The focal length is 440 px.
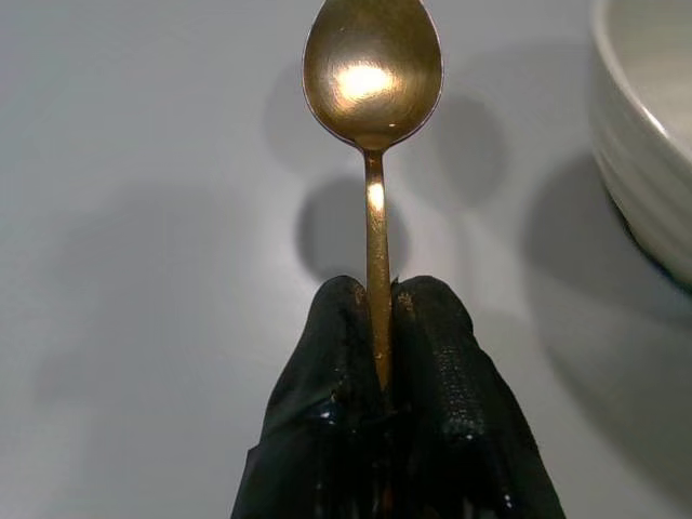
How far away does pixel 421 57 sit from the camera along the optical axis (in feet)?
0.406

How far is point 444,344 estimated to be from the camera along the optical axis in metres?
0.071

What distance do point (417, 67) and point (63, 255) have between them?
14.2 cm

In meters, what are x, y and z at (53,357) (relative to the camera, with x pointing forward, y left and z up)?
(0.151, 0.101, -0.036)

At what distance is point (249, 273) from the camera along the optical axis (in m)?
0.163

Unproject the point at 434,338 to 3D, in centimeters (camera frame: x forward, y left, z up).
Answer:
(7.3, -1.4, -1.4)

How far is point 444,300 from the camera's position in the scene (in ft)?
0.265

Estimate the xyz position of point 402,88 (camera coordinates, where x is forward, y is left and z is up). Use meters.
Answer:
(0.122, -0.016, 0.046)

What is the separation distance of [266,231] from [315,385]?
0.112m

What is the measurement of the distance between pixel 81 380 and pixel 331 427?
12.7 cm

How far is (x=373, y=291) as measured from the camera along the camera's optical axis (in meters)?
0.091

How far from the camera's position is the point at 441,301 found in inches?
3.16

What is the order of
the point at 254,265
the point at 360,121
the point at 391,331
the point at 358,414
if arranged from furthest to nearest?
1. the point at 254,265
2. the point at 360,121
3. the point at 391,331
4. the point at 358,414

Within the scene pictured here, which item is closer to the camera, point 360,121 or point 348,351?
point 348,351

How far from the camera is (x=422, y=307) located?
0.261 feet

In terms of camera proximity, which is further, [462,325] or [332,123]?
[332,123]

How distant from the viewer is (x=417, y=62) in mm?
124

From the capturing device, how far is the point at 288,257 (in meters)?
0.165

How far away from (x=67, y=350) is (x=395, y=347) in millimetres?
127

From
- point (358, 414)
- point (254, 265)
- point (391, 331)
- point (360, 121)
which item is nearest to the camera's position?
point (358, 414)

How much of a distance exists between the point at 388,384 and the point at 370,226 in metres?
0.040

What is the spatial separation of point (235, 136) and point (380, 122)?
88 millimetres
